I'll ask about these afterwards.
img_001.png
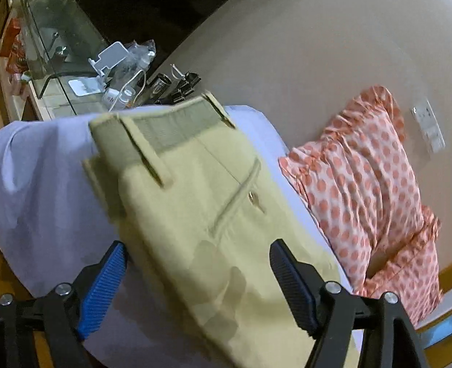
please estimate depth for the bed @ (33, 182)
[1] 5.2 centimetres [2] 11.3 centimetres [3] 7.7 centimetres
[2]

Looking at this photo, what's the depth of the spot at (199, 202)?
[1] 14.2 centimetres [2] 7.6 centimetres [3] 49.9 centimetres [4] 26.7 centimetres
[1]

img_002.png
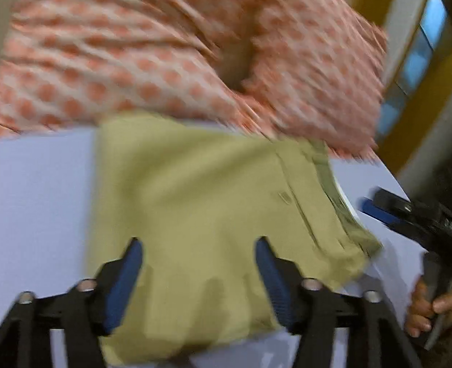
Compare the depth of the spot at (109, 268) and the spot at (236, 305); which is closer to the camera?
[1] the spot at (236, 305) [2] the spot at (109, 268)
[2]

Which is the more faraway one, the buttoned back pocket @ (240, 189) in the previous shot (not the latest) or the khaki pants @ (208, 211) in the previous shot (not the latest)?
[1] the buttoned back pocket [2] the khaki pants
[1]

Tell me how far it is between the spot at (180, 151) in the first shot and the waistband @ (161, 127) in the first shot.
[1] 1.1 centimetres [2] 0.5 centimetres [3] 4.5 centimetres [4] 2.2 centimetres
[4]

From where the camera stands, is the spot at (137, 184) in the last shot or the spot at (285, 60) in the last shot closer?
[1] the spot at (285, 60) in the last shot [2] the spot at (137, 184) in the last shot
[2]

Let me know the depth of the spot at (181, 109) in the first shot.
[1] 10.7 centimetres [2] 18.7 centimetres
[2]

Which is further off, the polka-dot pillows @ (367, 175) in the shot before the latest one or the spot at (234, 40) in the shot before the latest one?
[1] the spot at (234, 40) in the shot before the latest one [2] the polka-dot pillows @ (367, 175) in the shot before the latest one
[1]

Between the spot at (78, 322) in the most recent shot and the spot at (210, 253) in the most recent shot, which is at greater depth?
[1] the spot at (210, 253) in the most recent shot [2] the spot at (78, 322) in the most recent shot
[1]

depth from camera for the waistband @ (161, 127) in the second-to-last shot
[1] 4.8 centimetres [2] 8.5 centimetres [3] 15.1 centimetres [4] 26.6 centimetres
[3]

